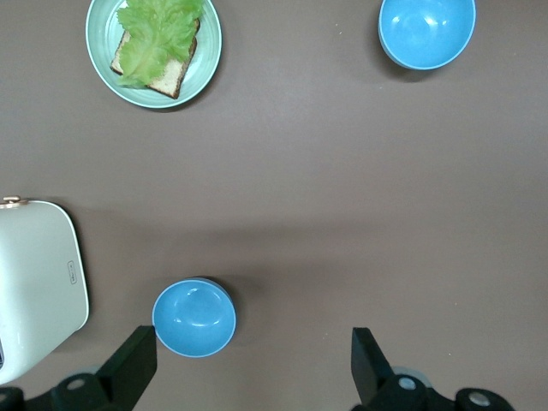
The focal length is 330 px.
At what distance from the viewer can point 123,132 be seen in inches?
21.08

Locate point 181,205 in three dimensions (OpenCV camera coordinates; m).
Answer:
(-0.161, -0.007, 0.558)

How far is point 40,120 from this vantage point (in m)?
0.53

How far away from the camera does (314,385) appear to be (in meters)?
0.62

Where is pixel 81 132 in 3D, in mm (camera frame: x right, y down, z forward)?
(-317, -125, 535)

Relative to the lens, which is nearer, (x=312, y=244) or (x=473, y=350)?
(x=312, y=244)

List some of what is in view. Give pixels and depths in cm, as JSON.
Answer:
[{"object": "blue bowl", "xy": [194, 318], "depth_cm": 58.7}]

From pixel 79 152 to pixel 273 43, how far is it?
361 mm

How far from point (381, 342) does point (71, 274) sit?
548 mm

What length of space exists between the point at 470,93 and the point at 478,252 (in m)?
0.27

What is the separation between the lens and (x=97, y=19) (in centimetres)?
48.5

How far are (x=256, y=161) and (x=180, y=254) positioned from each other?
8.21 inches

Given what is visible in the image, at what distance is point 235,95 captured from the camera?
20.69 inches

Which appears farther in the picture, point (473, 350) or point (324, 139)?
point (473, 350)

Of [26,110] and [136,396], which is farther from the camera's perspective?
[26,110]

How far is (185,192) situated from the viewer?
0.55m

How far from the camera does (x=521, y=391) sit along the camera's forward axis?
0.62 meters

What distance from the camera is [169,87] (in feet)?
1.64
